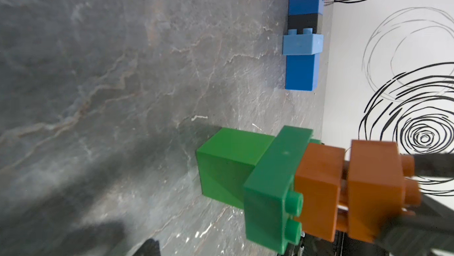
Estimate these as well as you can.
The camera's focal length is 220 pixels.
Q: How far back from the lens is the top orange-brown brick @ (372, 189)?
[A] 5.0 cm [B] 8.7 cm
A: [B]
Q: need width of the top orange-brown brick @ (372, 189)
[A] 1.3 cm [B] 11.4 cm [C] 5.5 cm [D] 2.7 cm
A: [D]
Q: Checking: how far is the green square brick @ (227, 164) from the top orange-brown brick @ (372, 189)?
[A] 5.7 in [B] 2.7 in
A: [B]
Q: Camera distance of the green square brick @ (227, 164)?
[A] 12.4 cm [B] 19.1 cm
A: [A]
